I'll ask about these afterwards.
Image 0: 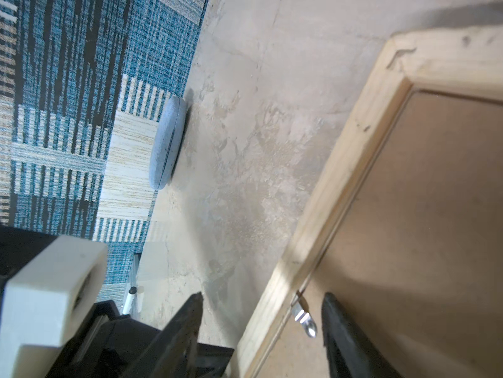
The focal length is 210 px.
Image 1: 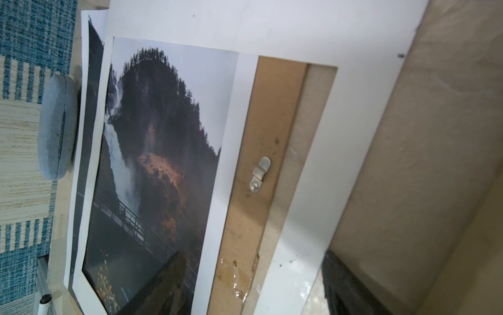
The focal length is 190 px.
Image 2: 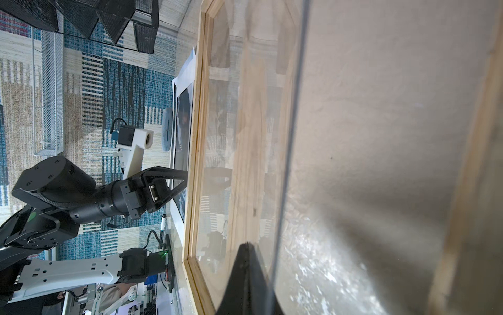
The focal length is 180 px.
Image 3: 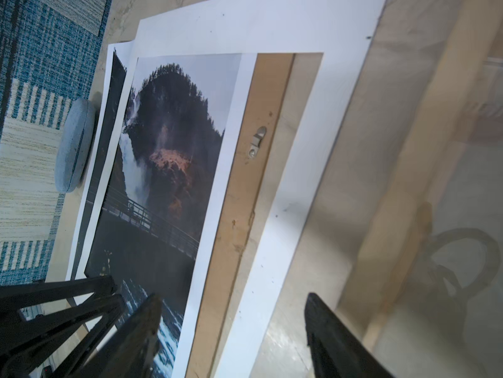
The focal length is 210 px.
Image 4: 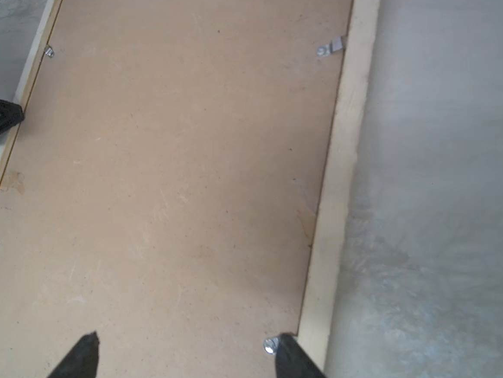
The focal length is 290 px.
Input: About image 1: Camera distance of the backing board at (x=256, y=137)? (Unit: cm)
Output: 11.7 cm
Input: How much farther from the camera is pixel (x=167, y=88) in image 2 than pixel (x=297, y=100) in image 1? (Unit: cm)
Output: 68.1 cm
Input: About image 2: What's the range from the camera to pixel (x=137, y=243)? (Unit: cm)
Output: 86.2 cm
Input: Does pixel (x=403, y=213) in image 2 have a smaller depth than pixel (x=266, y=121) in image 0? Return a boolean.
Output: True
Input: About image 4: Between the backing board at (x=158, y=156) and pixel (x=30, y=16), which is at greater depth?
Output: Pixel (x=30, y=16)
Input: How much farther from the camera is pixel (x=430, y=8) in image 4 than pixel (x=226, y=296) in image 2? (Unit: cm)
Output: 14.7 cm
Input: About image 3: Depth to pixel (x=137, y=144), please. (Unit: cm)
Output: 25.5 cm
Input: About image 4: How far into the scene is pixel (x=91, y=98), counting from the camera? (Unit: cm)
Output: 26.6 cm
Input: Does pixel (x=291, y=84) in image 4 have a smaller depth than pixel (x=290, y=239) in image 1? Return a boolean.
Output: False
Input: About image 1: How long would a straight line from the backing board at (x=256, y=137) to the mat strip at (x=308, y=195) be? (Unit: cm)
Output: 4.4 cm
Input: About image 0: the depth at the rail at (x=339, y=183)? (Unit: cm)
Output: 9.9 cm
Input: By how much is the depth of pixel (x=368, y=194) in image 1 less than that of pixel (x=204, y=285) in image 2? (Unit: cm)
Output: 19.2 cm
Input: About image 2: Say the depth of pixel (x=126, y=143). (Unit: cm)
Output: 30.6 cm
